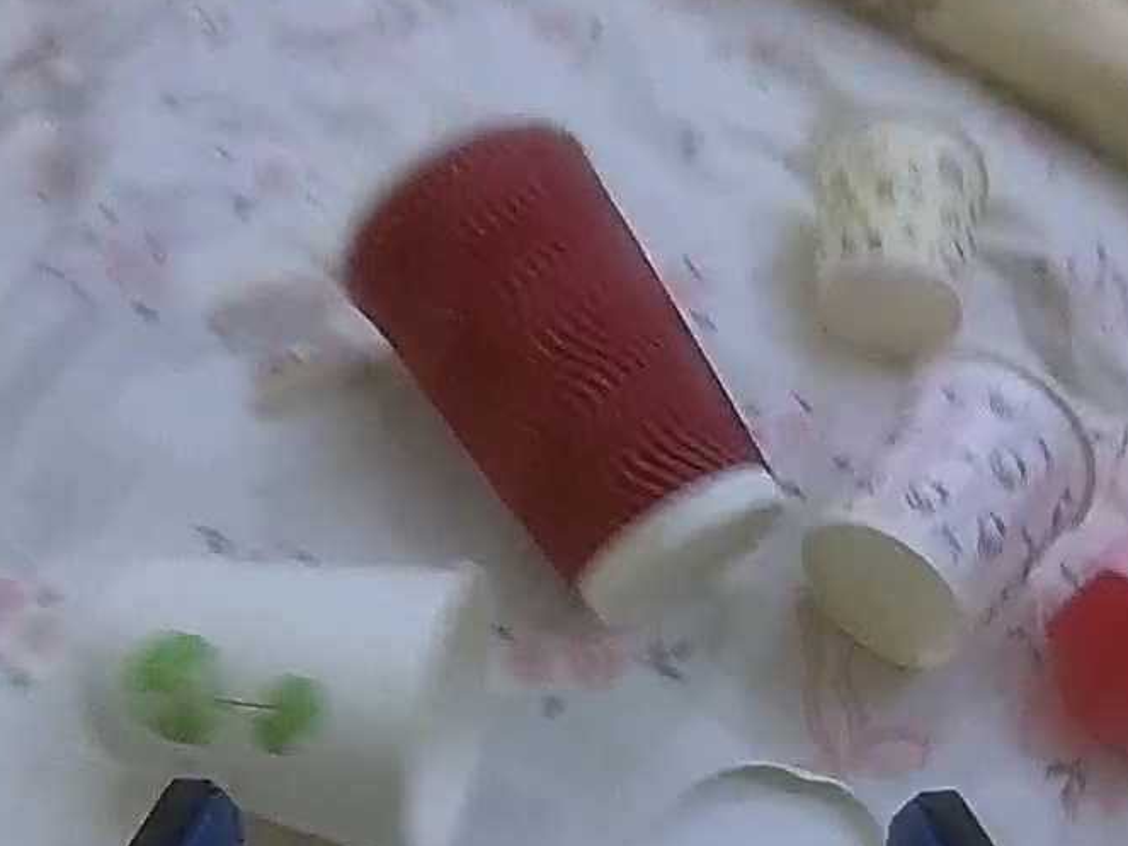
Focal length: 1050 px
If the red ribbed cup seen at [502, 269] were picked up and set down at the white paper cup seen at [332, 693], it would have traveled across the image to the left.
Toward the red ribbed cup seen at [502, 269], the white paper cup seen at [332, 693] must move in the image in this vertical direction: up.
